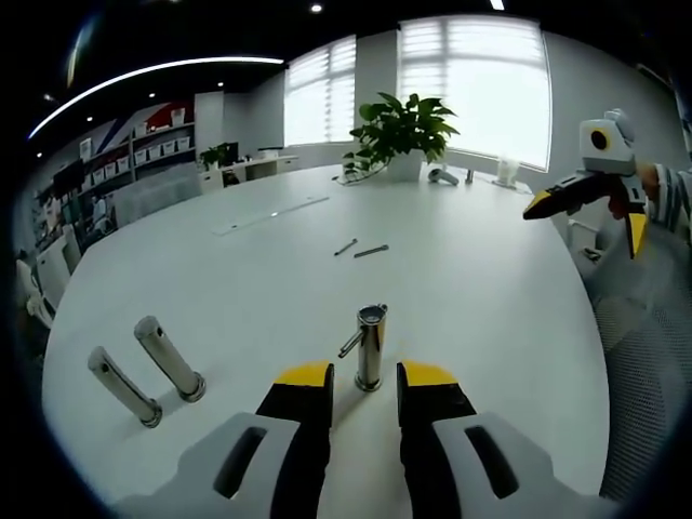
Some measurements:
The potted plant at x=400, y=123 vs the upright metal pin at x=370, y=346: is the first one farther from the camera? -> yep
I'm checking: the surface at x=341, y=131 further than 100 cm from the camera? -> yep
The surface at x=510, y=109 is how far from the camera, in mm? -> 1535 mm
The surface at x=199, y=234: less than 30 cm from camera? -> nope
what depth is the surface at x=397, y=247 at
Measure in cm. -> 31.7 cm
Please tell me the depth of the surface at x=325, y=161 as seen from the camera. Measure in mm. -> 3222 mm
